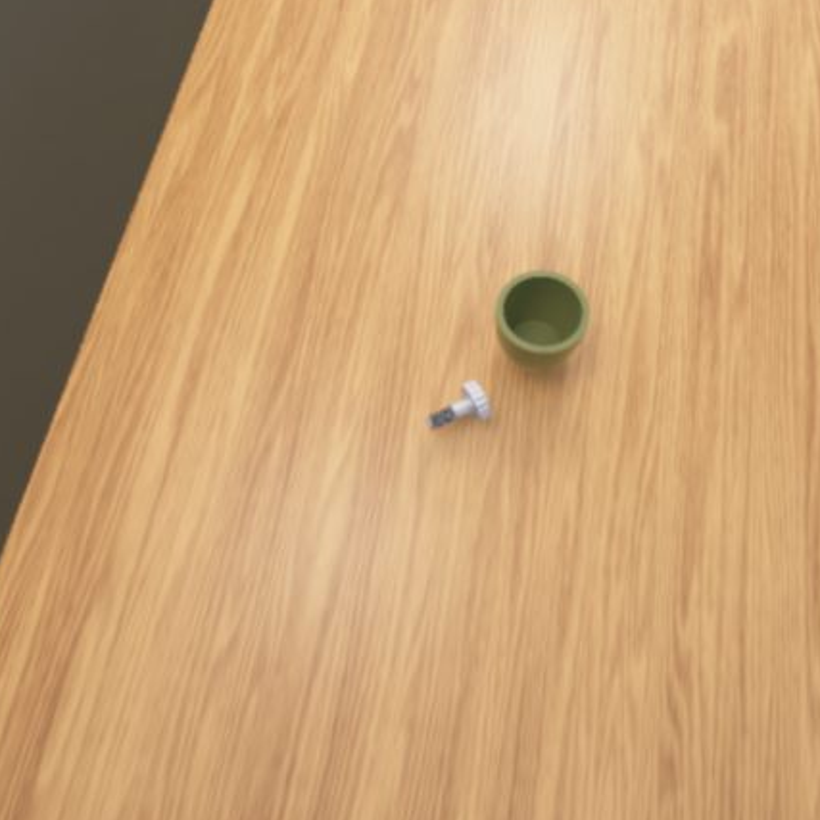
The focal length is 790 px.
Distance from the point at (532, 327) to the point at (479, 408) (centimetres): 8.4
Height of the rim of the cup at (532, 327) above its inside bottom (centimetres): 5.0
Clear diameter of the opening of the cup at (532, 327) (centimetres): 5.4
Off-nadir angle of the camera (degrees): 21
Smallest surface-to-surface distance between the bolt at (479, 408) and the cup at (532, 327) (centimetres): 2.9
